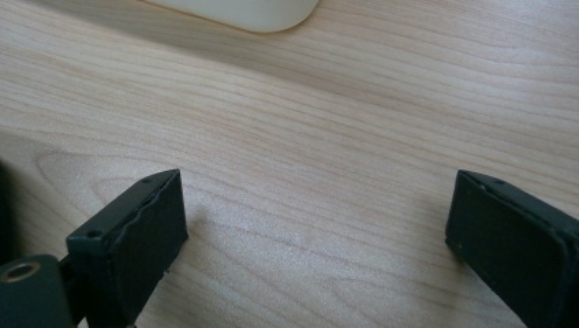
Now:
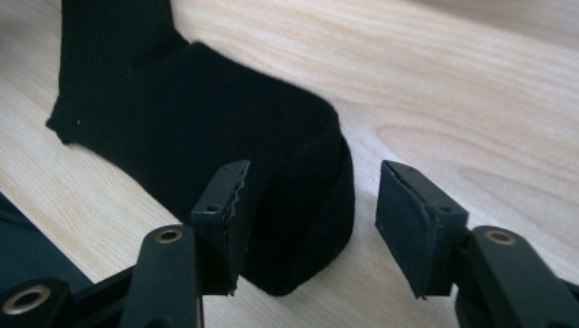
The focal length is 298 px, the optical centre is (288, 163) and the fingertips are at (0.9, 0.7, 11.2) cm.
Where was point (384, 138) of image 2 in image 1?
[101, 194]
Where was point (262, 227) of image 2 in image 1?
out of view
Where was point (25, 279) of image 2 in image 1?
out of view
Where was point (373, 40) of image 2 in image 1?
[114, 83]
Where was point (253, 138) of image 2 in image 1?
out of view
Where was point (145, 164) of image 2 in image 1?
out of view
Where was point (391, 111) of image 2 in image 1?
[117, 160]
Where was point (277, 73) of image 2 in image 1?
out of view
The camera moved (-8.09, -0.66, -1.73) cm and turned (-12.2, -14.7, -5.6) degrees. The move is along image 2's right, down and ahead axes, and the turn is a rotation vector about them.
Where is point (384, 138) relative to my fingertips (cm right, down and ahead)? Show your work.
Same point in image 1: (101, 194)
Lens distortion: small
With the camera's turn undone = (101, 194) rotated by (12.2, 14.7, 5.6) degrees = (195, 117)
Parallax in x = 195 - 384 = -189 px
Pixels from centre = 195 - 288 = -93 px
Depth = (focal length · move right - pixels from centre · move ahead) / parallax = (298 · (-8.09) - (-93) · (-1.73)) / (-189) = (-2410.82 - 160.89) / (-189) = -2571.71 / (-189) = 13.6 cm
Right of the camera = (x - centre x) · depth / focal length = (384 - 288) · 13.6 / 298 = 4.4 cm
Down from the camera = (y - centre y) · depth / focal length = (138 - 163) · 13.6 / 298 = -1.1 cm
Offset = (right, down, depth) - fingertips = (4.4, -1.1, 13.6) - (0.9, 0.7, 11.2) = (3.5, -1.8, 2.4) cm
If I closed now, would that point be between the fingertips? no
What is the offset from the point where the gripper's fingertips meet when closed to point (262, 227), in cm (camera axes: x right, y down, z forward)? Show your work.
Same point in image 1: out of view, so can't triangulate
Depth by eye ≈ 11.5 cm
Right of the camera = (x - centre x) · depth / focal length = (262 - 288) · 11.5 / 298 = -1.0 cm
Down from the camera = (y - centre y) · depth / focal length = (227 - 163) · 11.5 / 298 = 2.5 cm
Offset = (right, down, depth) - fingertips = (-1.0, 2.5, 11.5) - (0.9, 0.7, 11.2) = (-1.9, 1.8, 0.3) cm
If I closed now, would that point be between the fingertips? no
